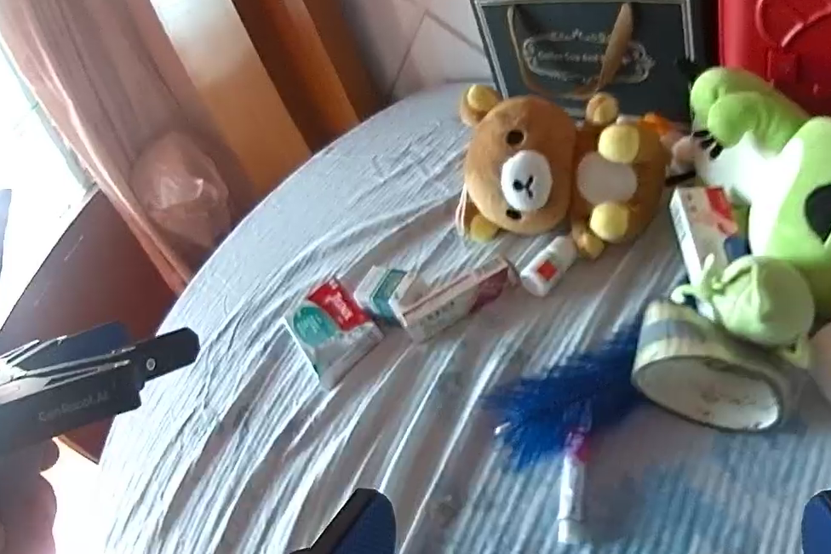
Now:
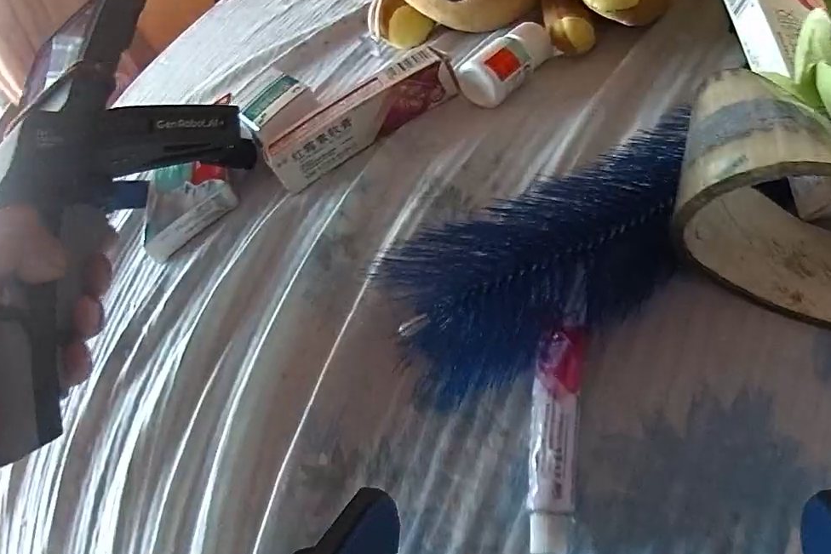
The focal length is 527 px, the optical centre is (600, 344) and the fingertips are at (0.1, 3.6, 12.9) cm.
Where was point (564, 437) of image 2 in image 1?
[578, 484]
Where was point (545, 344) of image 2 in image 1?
[570, 439]
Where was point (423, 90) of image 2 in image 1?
[498, 283]
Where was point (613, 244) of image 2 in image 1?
[607, 387]
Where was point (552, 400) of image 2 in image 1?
[572, 466]
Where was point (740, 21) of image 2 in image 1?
[683, 245]
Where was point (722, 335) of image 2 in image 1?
[663, 435]
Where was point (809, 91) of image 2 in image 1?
[704, 304]
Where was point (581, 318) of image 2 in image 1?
[588, 426]
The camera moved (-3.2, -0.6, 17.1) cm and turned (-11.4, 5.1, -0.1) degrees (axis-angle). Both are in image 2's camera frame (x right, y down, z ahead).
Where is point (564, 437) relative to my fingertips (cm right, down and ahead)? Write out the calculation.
In image 1: (578, 484)
Lens distortion: too large to triangulate
Estimated depth ~ 16.2 cm
Right of the camera = (x - centre x) * depth / focal length = (564 - 600) * 16.2 / 527 = -1.1 cm
Down from the camera = (y - centre y) * depth / focal length = (437 - 344) * 16.2 / 527 = 2.9 cm
Offset = (right, down, depth) - fingertips = (-1.1, 2.9, 16.2) - (0.1, 3.6, 12.9) = (-1.2, -0.7, 3.3) cm
Is that point where the fingertips would close? no
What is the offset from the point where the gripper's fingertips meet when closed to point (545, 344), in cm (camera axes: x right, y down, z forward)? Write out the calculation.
In image 1: (570, 439)
Lens distortion: small
With the camera's turn undone = (570, 439) rotated by (11.4, -5.1, 0.1) degrees = (523, 333)
Shift in x = 523 - 545 = -22 px
Pixels from centre = 523 - 600 = -77 px
Depth = (focal length * move right - pixels from centre * move ahead) / shift = (527 * (-3.2) - (-77) * 17.1) / (-22) = (-1686.4 - (-1316.7)) / (-22) = -369.7 / (-22) = 16.8 cm
Right of the camera = (x - centre x) * depth / focal length = (545 - 600) * 16.8 / 527 = -1.8 cm
Down from the camera = (y - centre y) * depth / focal length = (344 - 344) * 16.8 / 527 = 0.0 cm
Offset = (right, down, depth) - fingertips = (-1.8, 0.0, 16.8) - (0.1, 3.6, 12.9) = (-1.9, -3.6, 3.9) cm
Is that point where the fingertips would close? no
